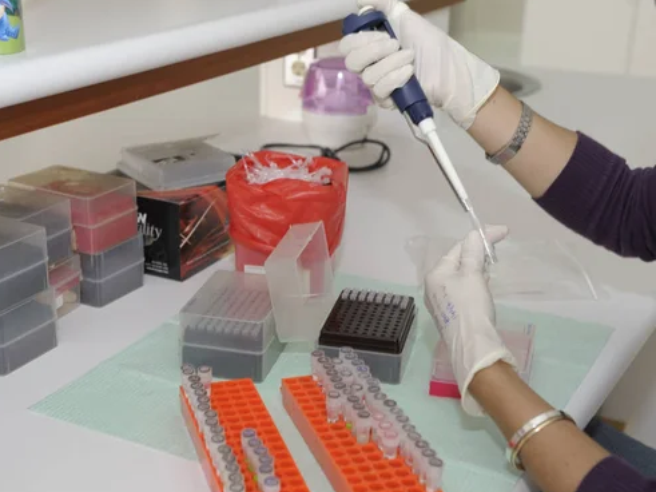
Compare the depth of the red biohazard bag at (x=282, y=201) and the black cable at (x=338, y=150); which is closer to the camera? The red biohazard bag
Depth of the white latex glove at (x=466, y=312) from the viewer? 4 feet
